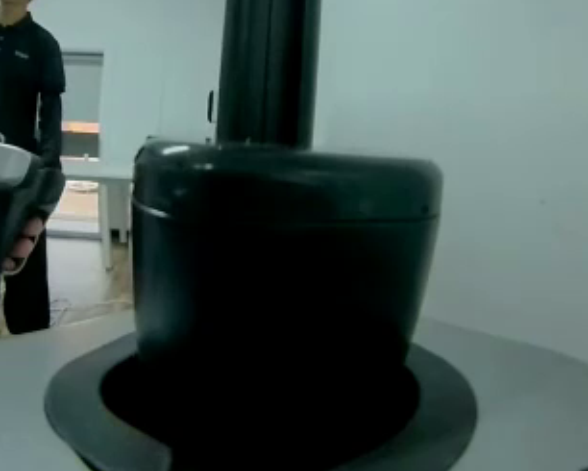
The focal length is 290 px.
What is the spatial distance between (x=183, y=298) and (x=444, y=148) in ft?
2.63

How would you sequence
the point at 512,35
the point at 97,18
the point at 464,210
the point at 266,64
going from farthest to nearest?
the point at 97,18 > the point at 464,210 > the point at 512,35 > the point at 266,64

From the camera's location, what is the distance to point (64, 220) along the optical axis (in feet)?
8.14

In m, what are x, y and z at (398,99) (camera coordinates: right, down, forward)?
(0.344, -0.418, 0.831)

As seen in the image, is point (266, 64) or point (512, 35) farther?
point (512, 35)

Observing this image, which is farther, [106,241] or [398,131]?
[106,241]

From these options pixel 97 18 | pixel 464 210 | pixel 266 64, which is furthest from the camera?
pixel 97 18

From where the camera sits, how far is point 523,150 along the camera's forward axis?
0.52 metres

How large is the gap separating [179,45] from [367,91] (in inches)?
84.72

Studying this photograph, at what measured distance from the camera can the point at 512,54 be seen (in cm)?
48.0

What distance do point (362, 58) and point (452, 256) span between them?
2.548ft

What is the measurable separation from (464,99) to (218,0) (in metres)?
2.64

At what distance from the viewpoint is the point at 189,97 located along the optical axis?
2356 mm

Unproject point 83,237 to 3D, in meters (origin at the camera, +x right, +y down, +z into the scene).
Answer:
(-1.972, 0.115, 2.418)

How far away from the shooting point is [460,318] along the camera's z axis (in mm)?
735

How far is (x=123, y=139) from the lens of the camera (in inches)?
90.30

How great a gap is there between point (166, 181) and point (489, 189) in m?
0.73

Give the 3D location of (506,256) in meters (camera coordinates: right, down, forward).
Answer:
(0.474, 0.070, 0.598)

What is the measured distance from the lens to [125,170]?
2.00 metres

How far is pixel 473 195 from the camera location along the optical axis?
65.5cm

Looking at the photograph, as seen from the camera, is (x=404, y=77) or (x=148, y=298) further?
(x=404, y=77)

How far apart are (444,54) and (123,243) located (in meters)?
2.81

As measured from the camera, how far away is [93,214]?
2579 mm
